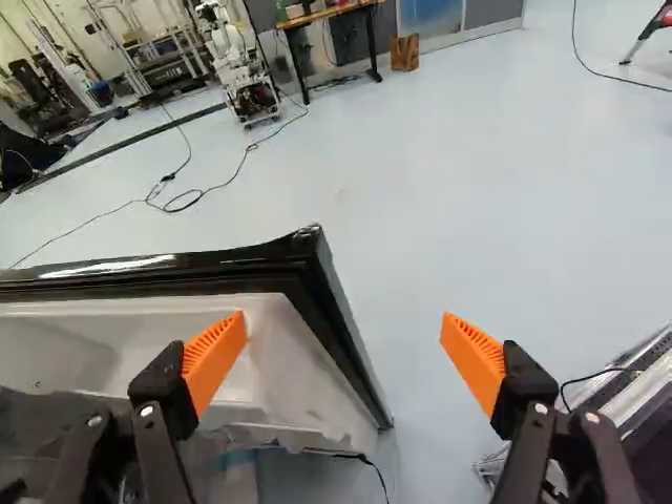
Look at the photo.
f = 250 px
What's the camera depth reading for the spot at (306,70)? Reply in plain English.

The distance from the camera to the spot at (306,70) is 300cm.

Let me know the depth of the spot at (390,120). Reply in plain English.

Measured from the camera, the spot at (390,120) is 212cm away.

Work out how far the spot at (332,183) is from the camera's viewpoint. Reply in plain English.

The spot at (332,183) appears at a camera distance of 169cm.

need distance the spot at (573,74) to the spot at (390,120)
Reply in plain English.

A string stretched from the spot at (573,74) to the spot at (390,120) would measure 162cm.

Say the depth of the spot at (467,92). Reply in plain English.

Relative to the camera, the spot at (467,92) sits at a depth of 217cm.

